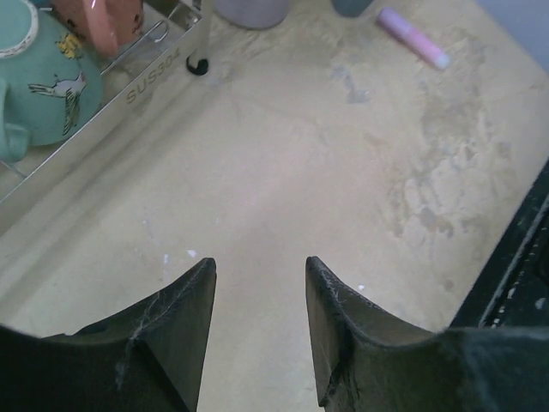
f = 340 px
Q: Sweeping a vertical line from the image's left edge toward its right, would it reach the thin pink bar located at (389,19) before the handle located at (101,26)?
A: no
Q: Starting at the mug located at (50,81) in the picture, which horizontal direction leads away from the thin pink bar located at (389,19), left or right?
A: left
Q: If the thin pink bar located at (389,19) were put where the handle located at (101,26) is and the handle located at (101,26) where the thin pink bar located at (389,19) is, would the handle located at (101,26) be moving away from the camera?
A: yes
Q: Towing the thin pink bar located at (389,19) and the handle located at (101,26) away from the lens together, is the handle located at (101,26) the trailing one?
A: yes
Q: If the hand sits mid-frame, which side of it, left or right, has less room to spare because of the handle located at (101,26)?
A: left
